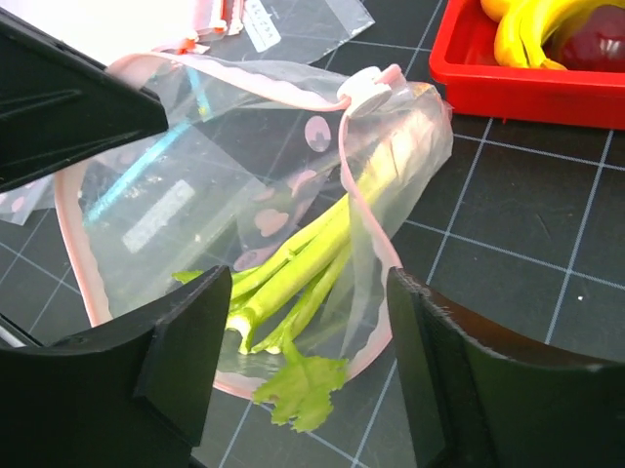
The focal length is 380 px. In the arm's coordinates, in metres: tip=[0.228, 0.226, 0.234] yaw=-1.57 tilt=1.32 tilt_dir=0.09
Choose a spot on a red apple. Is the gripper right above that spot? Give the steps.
Red apple: pixel (591, 46)
Going straight down, the gripper lands at: (389, 353)
Gap right in the image ≈ 0.195 m
Gap up in the image ≈ 0.227 m
Image right, in the arm's axes = (cos(yaw), sin(yaw)) = (cos(-1.57), sin(-1.57)) = (0.001, -1.000)
Image up, in the arm's axes = (-sin(yaw), cos(yaw)) = (1.000, 0.001)
Move = gap right × image right + gap up × image up = 0.195 × (0.001, -1.000) + 0.227 × (1.000, 0.001) = (0.227, -0.195) m
Target = tip + move = (0.228, 0.226) + (0.227, -0.195) = (0.455, 0.031) m
Length of the move = √(0.227² + (-0.195)²) = 0.299 m
Lined up (within 0.02 m)? 0.299 ≥ 0.02, so no
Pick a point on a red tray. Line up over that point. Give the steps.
Red tray: pixel (484, 88)
Going straight down, the gripper lands at: (389, 353)
Gap right in the image ≈ 0.113 m
Gap up in the image ≈ 0.218 m
Image right, in the arm's axes = (cos(yaw), sin(yaw)) = (cos(-1.57), sin(-1.57)) = (0.001, -1.000)
Image up, in the arm's axes = (-sin(yaw), cos(yaw)) = (1.000, 0.001)
Move = gap right × image right + gap up × image up = 0.113 × (0.001, -1.000) + 0.218 × (1.000, 0.001) = (0.218, -0.113) m
Target = tip + move = (0.228, 0.226) + (0.218, -0.113) = (0.446, 0.113) m
Length of the move = √(0.218² + (-0.113)²) = 0.246 m
Lined up already (within 0.02 m)? 0.246 ≥ 0.02, so no
